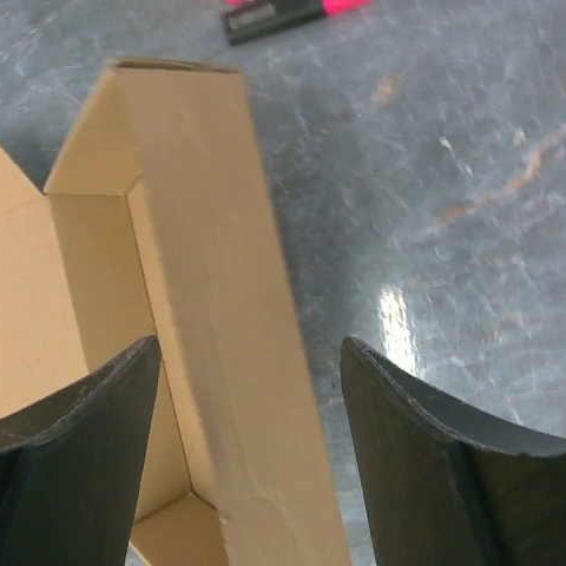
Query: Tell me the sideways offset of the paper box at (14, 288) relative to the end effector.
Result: left 7 inches
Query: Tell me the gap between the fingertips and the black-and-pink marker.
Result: 11 inches
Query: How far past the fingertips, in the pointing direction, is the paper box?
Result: 6 inches
